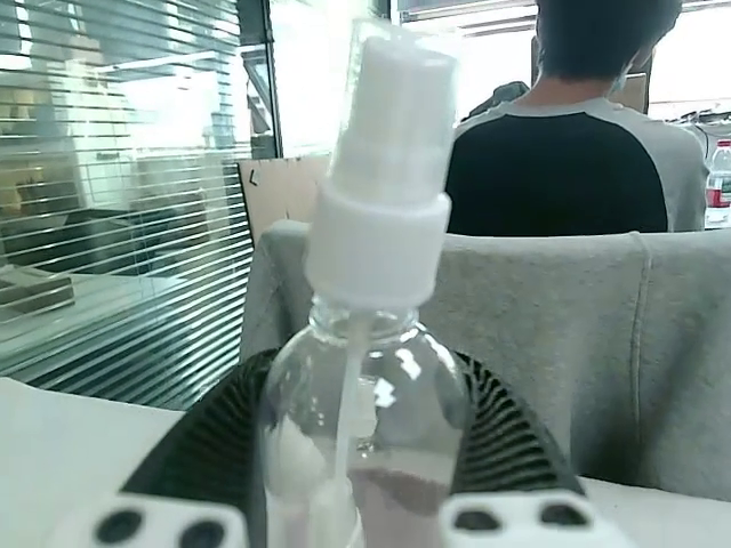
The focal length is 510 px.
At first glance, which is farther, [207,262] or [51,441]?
[207,262]

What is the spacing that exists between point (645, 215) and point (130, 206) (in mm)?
1081

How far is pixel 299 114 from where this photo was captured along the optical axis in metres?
1.81

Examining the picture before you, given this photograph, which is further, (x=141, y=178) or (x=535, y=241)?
(x=141, y=178)

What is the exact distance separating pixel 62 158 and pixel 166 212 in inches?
10.26

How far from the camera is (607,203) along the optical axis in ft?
2.42

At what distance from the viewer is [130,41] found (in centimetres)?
124.3

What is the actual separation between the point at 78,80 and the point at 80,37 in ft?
0.33

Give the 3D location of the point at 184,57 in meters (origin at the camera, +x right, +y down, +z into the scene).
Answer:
(-0.507, -0.575, 1.371)

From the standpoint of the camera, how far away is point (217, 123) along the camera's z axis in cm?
146.7

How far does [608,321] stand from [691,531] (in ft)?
0.51

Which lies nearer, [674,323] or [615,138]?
[674,323]

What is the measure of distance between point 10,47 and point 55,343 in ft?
1.95

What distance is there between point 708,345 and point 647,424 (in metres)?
0.09

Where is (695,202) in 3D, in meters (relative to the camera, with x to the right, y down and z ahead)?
(0.486, -0.109, 0.785)

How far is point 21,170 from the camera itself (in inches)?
40.22

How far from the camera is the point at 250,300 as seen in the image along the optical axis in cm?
55.3

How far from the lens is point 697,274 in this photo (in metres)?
0.37

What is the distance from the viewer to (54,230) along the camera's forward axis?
1069 millimetres

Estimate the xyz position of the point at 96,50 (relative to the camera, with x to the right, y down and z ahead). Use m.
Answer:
(-0.633, -0.508, 1.170)

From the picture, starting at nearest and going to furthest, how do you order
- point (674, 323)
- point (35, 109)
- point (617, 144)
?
1. point (674, 323)
2. point (617, 144)
3. point (35, 109)

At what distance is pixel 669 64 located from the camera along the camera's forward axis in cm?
213.9

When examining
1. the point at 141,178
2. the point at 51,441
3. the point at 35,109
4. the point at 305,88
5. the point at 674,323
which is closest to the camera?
the point at 674,323
